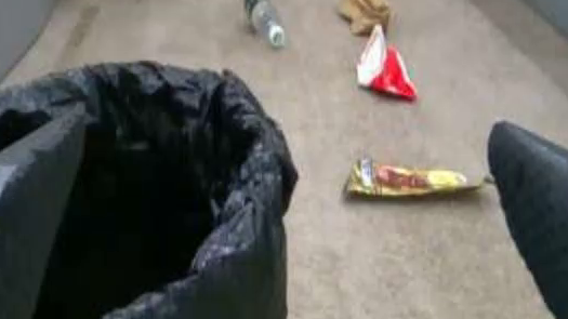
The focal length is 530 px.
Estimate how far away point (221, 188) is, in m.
0.39
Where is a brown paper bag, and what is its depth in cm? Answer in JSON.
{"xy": [364, 4], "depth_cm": 120.0}
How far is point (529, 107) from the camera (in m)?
0.92
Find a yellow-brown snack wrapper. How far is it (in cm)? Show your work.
Pixel: (407, 178)
Edges: (349, 176), (464, 192)
Apparent span = √((464 − 349)² + (192 − 176)²) = 116 px
Actual span ≈ 16.8 cm
Distance = focal length × actual span ÷ apparent span = 530 × 16.8 ÷ 116 = 76.8 cm
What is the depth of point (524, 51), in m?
1.09
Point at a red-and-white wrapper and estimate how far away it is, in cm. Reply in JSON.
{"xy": [384, 69], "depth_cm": 101.2}
